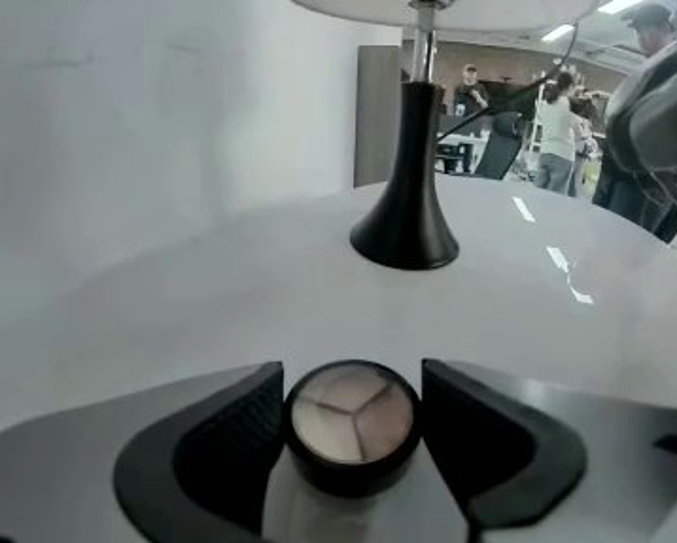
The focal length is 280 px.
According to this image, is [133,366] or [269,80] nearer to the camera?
[133,366]

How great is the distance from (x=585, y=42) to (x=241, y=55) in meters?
5.549

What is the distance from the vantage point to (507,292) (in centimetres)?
19.5

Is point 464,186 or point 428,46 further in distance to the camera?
point 464,186

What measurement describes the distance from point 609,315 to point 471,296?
0.112 m

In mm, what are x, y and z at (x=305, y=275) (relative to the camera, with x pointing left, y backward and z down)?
(25, -213, 3)

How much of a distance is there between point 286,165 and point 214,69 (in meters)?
0.232

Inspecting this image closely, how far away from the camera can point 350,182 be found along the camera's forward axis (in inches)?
36.54

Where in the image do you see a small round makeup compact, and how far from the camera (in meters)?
(356,422), 0.094 meters

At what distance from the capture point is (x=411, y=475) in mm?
112

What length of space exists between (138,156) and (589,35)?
5.630 metres

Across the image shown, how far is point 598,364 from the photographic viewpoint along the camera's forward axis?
13.4 cm

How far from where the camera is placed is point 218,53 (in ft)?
0.870

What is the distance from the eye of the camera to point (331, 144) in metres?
0.687

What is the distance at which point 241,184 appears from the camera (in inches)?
15.03

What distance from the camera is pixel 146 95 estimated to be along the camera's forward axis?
8.13 inches

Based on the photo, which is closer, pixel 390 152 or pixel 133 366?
pixel 133 366

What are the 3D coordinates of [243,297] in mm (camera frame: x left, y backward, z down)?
(64, -190, 19)
